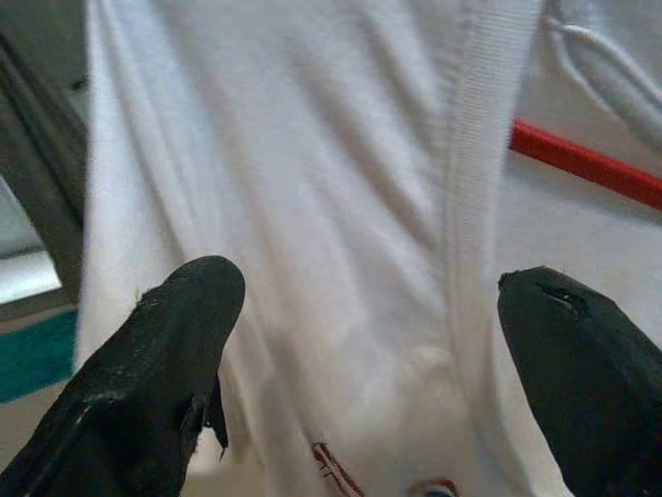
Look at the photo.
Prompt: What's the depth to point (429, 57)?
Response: Its depth is about 118 mm.

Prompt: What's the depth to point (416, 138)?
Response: Its depth is about 121 mm.

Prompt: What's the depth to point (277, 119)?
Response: Its depth is about 129 mm.

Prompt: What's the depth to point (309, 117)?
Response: Its depth is about 128 mm.

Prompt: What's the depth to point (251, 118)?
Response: Its depth is about 129 mm.

